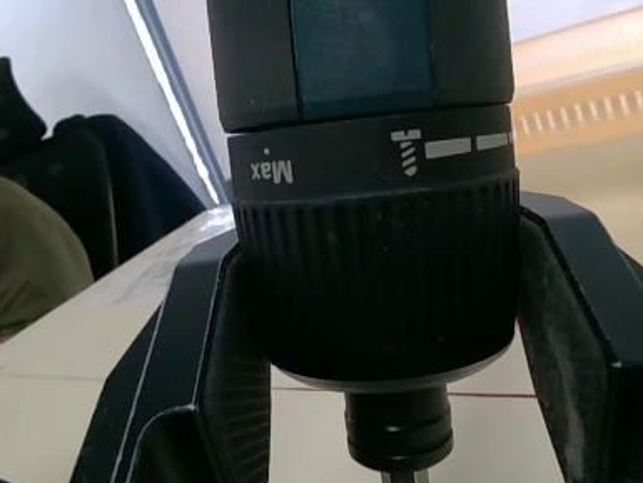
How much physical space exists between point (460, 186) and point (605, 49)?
0.58 meters

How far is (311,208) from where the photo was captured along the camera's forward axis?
7.7cm

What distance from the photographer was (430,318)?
0.08 metres

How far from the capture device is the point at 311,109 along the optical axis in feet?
0.24

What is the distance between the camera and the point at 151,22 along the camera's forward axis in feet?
3.76

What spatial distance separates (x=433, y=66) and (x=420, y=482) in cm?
6.4

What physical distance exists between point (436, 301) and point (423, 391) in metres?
0.02

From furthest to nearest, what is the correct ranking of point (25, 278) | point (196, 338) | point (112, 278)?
point (25, 278)
point (112, 278)
point (196, 338)

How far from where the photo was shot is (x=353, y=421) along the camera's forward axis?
94 mm

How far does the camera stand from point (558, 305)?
0.243 ft

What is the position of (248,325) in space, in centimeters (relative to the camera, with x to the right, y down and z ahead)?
(-0.9, 1.1, 8.6)

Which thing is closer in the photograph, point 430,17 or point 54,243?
point 430,17

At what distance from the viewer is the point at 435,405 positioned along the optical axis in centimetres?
9.3

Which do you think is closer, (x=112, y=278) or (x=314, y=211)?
(x=314, y=211)

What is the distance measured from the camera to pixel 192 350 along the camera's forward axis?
2.71 inches

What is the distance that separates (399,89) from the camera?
0.237 feet

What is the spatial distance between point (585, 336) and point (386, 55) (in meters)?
0.04

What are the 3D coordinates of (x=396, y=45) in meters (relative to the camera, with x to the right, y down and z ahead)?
(0.008, -0.022, 0.072)

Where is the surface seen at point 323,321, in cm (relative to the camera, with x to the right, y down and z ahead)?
(0.0, 1.0, 8.1)

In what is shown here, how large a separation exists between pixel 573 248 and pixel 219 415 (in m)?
0.04

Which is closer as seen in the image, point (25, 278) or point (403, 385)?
point (403, 385)

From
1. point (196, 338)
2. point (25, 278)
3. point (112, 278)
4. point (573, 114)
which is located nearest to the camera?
point (196, 338)
